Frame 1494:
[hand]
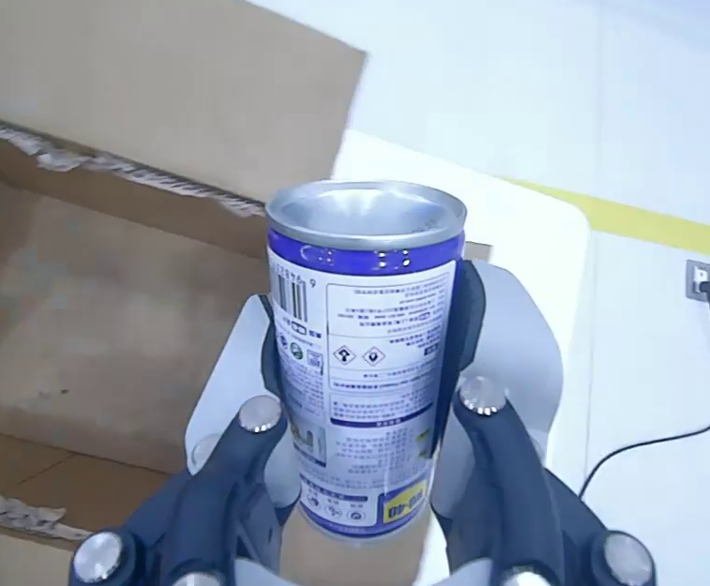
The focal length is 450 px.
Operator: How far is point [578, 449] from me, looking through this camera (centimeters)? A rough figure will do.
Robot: 116 cm
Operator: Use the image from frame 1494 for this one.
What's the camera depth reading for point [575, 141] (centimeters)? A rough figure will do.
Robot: 127 cm
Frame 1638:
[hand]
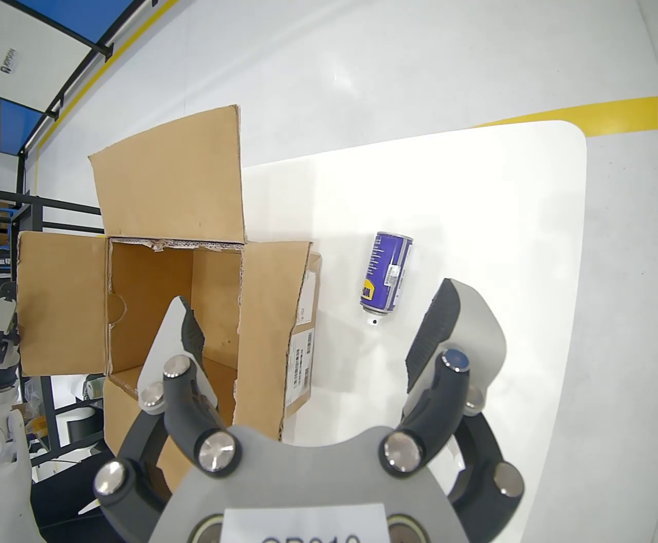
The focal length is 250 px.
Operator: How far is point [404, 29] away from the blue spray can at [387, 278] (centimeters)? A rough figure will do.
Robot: 119 cm
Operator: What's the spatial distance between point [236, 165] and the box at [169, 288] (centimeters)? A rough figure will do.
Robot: 35 cm
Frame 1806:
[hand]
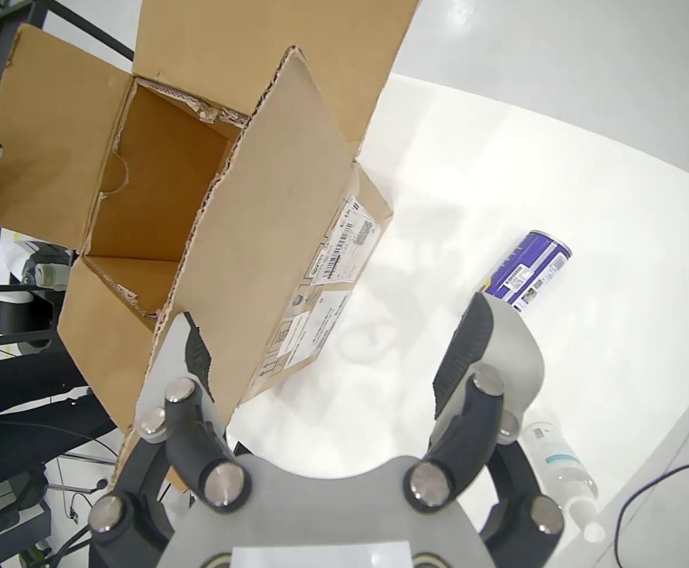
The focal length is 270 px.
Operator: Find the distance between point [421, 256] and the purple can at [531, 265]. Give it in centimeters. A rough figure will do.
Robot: 12 cm
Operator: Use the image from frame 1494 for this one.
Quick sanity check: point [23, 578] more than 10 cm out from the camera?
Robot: yes
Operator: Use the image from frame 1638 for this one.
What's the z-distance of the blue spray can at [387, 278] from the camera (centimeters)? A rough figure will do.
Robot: 29 cm
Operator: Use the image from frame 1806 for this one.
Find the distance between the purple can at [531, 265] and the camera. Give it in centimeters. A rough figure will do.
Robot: 26 cm
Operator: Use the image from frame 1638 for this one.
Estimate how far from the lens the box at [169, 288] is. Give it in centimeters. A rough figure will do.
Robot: 48 cm
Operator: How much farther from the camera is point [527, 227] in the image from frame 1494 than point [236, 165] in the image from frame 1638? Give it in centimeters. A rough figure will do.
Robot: 29 cm
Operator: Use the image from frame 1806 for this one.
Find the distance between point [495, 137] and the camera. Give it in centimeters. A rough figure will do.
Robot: 31 cm
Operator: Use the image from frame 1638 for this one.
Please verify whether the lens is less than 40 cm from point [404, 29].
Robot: no
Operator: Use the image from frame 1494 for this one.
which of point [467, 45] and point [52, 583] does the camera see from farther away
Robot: point [467, 45]
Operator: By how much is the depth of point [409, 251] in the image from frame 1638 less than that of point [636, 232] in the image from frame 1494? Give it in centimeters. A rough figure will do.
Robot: 98 cm
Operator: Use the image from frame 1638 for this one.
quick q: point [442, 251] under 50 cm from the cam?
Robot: yes
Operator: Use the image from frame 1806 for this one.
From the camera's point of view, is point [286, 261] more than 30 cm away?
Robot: no
